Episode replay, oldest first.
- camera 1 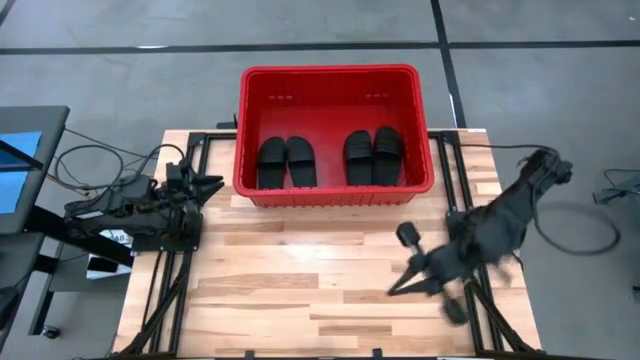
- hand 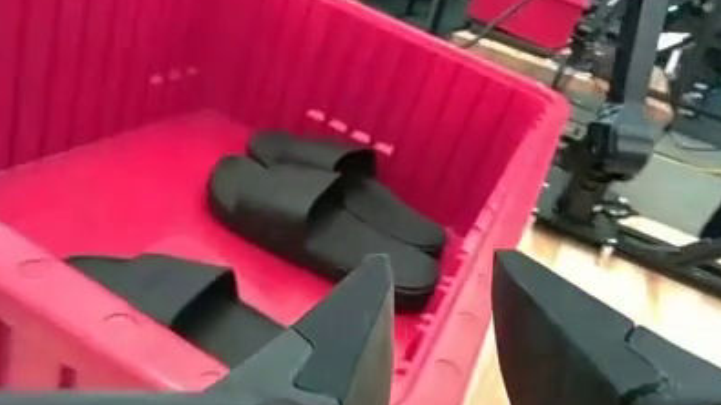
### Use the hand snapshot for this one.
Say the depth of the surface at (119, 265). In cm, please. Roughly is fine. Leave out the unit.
42

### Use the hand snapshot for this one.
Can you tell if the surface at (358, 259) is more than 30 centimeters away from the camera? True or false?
true

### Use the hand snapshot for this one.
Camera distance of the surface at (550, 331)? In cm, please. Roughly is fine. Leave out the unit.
8

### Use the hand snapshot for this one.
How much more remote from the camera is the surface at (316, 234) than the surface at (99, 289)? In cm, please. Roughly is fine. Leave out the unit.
39

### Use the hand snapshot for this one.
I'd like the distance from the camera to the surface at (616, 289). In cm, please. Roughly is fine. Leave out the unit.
71

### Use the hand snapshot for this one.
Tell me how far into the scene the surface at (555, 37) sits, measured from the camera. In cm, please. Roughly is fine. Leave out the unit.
207

